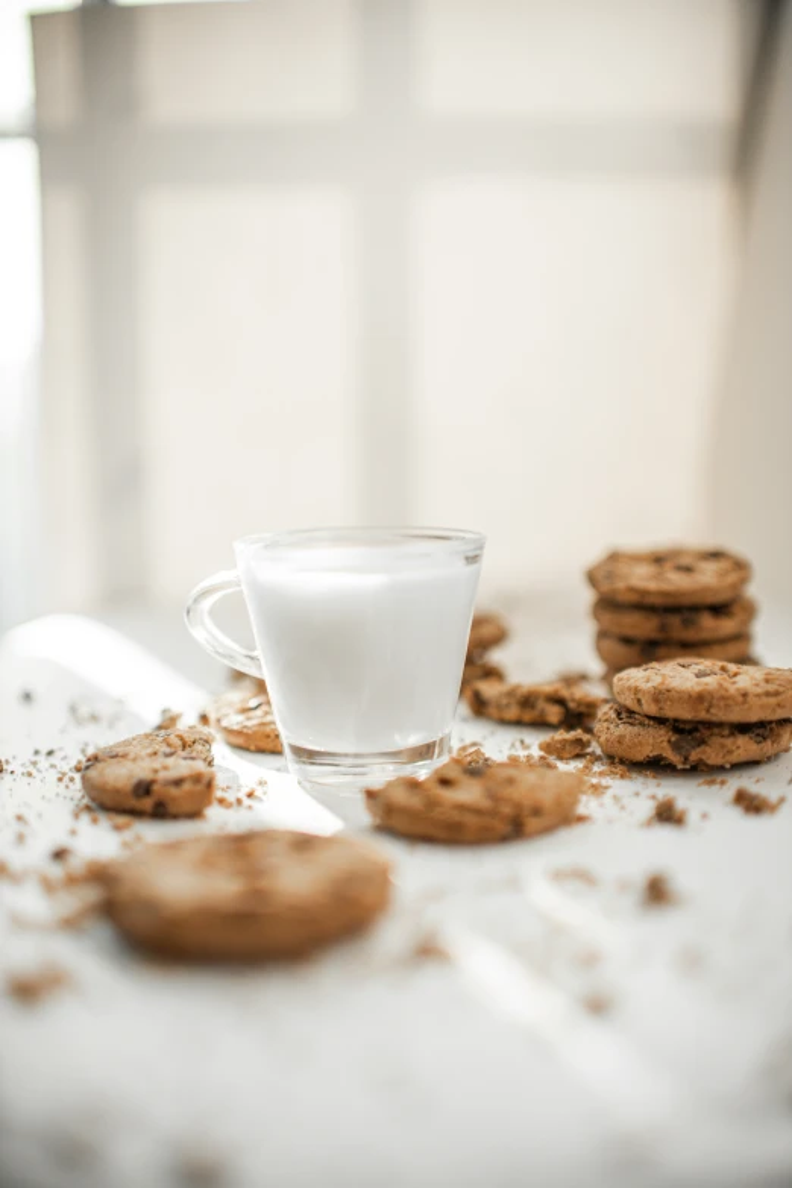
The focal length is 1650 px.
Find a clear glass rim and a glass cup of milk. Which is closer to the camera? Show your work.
Clear glass rim: at (374, 537), depth: about 58.3 cm
Glass cup of milk: at (354, 644), depth: about 50.9 cm
Depths: 50.9 < 58.3
Closer: glass cup of milk
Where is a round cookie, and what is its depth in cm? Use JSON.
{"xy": [248, 894], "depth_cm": 41.3}
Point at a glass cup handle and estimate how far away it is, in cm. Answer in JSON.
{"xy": [211, 628], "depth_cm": 56.6}
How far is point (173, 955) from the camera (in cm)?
41.2
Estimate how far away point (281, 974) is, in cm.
40.9
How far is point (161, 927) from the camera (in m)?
0.408
